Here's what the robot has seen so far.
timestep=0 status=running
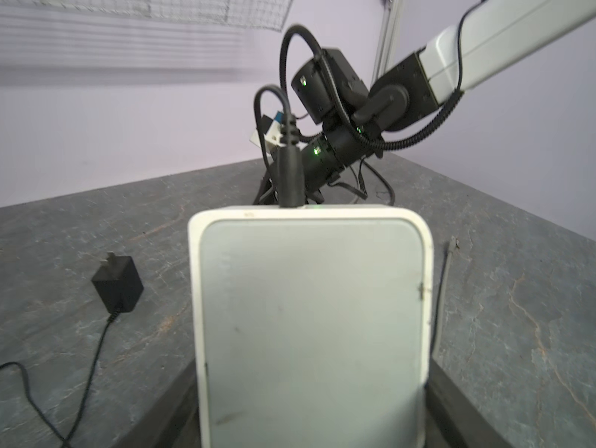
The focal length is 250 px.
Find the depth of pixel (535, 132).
Around 54.8 centimeters.
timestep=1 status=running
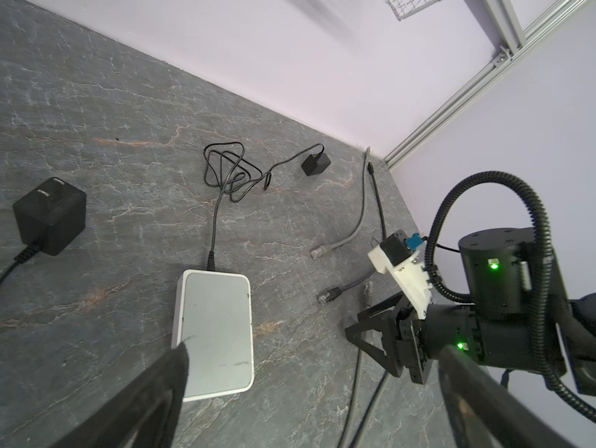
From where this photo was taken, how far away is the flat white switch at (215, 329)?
Around 24.0 centimeters.
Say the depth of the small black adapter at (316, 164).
About 47.5 centimeters from the camera.
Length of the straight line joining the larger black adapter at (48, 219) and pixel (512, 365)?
Looks like 40.0 centimeters.
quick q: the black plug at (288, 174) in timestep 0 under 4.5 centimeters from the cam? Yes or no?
No.
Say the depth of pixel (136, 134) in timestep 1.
32.0 centimeters from the camera.
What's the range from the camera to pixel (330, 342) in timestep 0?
I'd estimate 7.3 centimeters.
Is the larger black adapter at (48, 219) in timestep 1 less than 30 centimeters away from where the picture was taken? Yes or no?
Yes.
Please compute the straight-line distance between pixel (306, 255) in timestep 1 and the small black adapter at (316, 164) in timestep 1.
About 17.4 centimeters.
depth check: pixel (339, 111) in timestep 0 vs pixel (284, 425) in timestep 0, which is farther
The more distant is pixel (339, 111) in timestep 0.
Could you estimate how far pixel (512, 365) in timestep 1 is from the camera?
It's 22.9 centimeters away.
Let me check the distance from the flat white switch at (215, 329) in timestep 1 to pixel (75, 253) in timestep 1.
13.5 centimeters or so.
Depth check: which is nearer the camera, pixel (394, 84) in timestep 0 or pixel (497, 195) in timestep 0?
Pixel (394, 84) in timestep 0, by the look of it.
